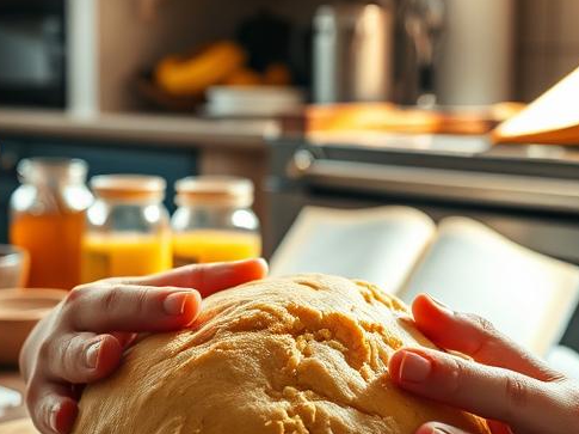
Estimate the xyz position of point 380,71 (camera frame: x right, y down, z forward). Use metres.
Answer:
(0.20, -0.32, 2.38)

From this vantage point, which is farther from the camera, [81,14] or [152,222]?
[81,14]

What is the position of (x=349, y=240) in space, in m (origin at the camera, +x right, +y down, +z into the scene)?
(0.07, 0.03, 1.18)

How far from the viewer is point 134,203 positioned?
1092 millimetres

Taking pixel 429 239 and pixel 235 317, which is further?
pixel 429 239

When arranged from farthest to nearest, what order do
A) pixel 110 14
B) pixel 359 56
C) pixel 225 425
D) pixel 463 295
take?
pixel 110 14
pixel 359 56
pixel 463 295
pixel 225 425

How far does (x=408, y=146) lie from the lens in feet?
6.06

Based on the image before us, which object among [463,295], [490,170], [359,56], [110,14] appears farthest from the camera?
[110,14]

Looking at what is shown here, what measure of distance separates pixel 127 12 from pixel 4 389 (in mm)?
2082

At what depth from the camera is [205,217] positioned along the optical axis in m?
1.10

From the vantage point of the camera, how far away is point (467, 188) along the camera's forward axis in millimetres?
1738

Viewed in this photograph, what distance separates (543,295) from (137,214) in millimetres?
411

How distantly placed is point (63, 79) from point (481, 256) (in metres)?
2.15

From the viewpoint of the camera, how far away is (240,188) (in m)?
1.09

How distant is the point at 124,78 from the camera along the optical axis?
114 inches

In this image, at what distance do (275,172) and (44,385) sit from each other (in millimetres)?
1401

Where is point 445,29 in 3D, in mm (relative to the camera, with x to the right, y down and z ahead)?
(360, -430, 2506)

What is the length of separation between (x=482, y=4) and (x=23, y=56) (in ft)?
4.76

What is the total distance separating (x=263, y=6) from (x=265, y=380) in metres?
2.64

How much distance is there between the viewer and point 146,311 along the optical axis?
2.15 feet

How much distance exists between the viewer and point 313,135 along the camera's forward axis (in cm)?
203

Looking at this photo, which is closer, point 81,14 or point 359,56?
point 359,56

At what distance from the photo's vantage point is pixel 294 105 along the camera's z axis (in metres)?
2.44
